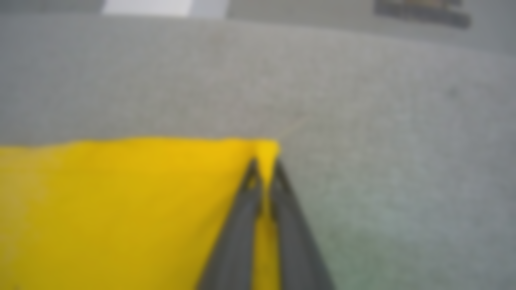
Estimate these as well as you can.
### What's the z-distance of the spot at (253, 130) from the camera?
The camera is separated from the spot at (253, 130) by 113 mm.

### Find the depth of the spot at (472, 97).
The camera sees the spot at (472, 97) at a depth of 114 mm.

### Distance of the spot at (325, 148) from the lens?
The range from the camera to the spot at (325, 148) is 108 mm.

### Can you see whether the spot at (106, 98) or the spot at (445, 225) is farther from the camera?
Out of the spot at (106, 98) and the spot at (445, 225), the one further from the camera is the spot at (106, 98).

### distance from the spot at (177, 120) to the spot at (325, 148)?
The distance from the spot at (177, 120) to the spot at (325, 148) is 87 mm.

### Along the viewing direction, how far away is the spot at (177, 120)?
The picture puts the spot at (177, 120) at a depth of 119 mm.

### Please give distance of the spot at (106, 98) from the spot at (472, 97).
The Euclidean distance from the spot at (106, 98) to the spot at (472, 97) measures 231 mm.

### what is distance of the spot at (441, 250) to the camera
The camera's distance to the spot at (441, 250) comes out to 87 mm.

